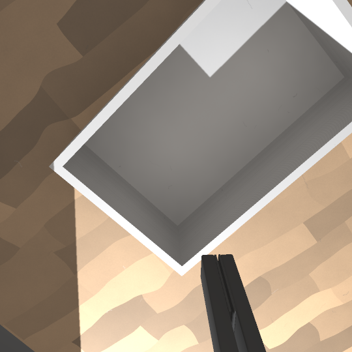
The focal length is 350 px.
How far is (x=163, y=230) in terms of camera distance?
0.215m

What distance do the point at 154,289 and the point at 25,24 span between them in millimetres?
195

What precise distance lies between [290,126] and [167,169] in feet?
0.269

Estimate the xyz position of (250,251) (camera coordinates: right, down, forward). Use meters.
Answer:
(0.055, 0.056, 0.255)

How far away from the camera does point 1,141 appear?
8.55 inches

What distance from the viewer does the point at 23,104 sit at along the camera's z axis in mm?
210

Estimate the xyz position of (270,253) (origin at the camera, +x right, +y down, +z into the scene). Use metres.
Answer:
(0.070, 0.057, 0.257)

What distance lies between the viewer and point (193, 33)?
0.649 ft

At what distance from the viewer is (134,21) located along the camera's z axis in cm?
19.7

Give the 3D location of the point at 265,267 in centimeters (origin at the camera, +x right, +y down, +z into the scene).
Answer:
(6.7, 6.9, 26.1)

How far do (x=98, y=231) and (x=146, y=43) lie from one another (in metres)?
0.128

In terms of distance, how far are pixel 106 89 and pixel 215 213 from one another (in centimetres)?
10.0

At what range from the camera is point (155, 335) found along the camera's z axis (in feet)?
0.915

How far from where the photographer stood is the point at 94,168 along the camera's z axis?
202 mm

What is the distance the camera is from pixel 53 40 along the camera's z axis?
0.198m

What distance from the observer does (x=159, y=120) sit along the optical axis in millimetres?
214

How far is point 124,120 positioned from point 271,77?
92 millimetres
